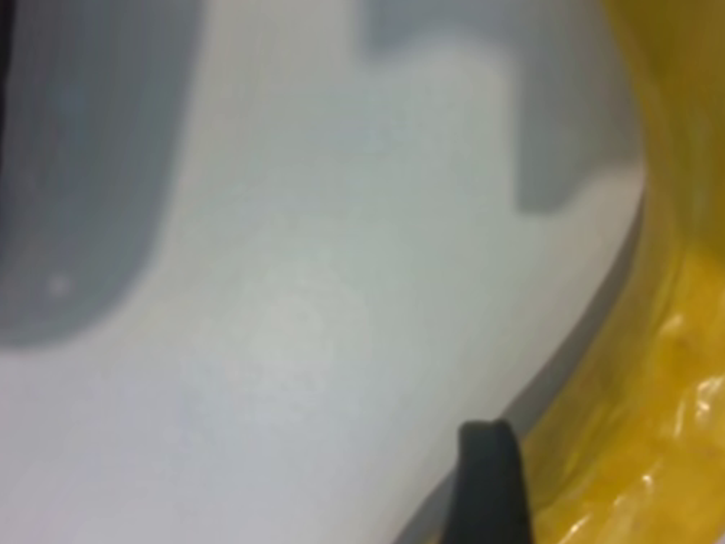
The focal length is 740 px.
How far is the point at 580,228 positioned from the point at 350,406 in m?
0.062

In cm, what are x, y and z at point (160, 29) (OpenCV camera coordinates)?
(-4.0, -4.8, 14.4)

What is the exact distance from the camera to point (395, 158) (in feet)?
0.490

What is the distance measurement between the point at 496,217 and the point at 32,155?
0.096 m

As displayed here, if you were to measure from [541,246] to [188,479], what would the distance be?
0.309 ft

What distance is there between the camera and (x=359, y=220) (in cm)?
15.3

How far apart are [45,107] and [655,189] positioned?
123 millimetres

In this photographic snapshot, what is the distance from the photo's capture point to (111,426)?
16.8cm

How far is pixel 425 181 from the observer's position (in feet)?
0.493

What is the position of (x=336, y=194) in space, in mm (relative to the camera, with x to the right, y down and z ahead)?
(-5, -16, 152)

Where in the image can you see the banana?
(709,261)

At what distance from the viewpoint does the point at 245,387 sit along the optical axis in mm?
164

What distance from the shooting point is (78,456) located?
0.171 m

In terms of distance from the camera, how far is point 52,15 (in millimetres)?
144

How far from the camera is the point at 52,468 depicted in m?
0.172
